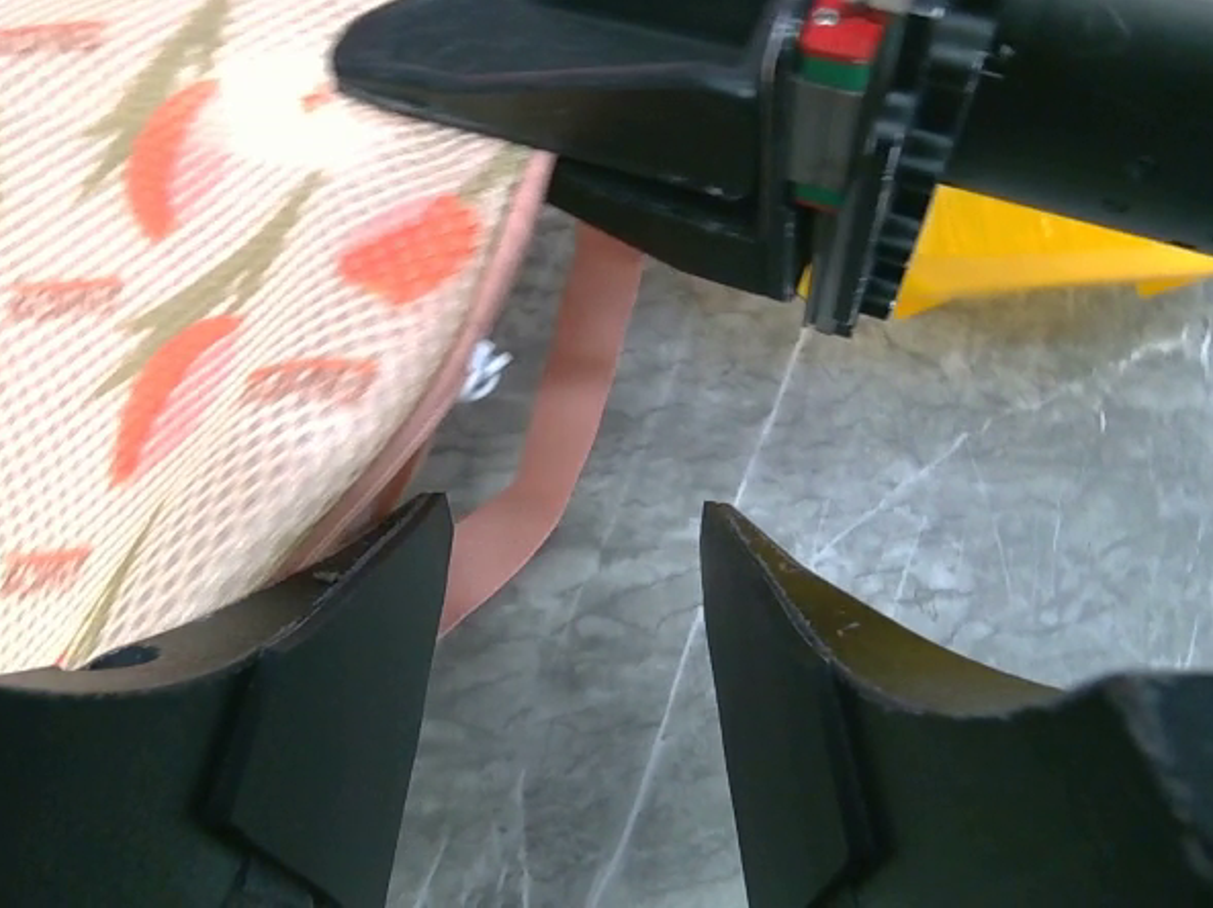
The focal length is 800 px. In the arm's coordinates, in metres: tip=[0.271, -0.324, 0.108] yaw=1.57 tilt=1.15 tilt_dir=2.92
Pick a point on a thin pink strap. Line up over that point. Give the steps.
Thin pink strap: pixel (496, 540)
Where the gripper would land: (445, 544)
Gap right in the image ≈ 0.014 m
Gap up in the image ≈ 0.001 m
Image right, in the arm's axes = (cos(yaw), sin(yaw)) = (cos(1.57), sin(1.57)) = (0.001, 1.000)
Image up, in the arm's axes = (-sin(yaw), cos(yaw)) = (-1.000, 0.001)
Move = gap right × image right + gap up × image up = 0.014 × (0.001, 1.000) + 0.001 × (-1.000, 0.001) = (-0.001, 0.014) m
Goal = tip + move = (0.271, -0.324) + (-0.001, 0.014) = (0.270, -0.310) m
Distance to move = √((-0.001)² + 0.014²) = 0.014 m
Lined up already (within 0.02 m)? 0.014 < 0.02, so yes
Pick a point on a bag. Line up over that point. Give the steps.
Bag: pixel (232, 275)
Where the gripper would land: (445, 544)
Gap right in the image ≈ -0.062 m
Gap up in the image ≈ 0.035 m
Image right, in the arm's axes = (cos(yaw), sin(yaw)) = (cos(1.57), sin(1.57)) = (0.001, 1.000)
Image up, in the arm's axes = (-sin(yaw), cos(yaw)) = (-1.000, 0.001)
Move = gap right × image right + gap up × image up = -0.062 × (0.001, 1.000) + 0.035 × (-1.000, 0.001) = (-0.035, -0.062) m
Goal = tip + move = (0.271, -0.324) + (-0.035, -0.062) = (0.236, -0.386) m
Distance to move = √((-0.035)² + (-0.062)²) = 0.071 m
Lined up already (within 0.02 m)? 0.071 ≥ 0.02, so no
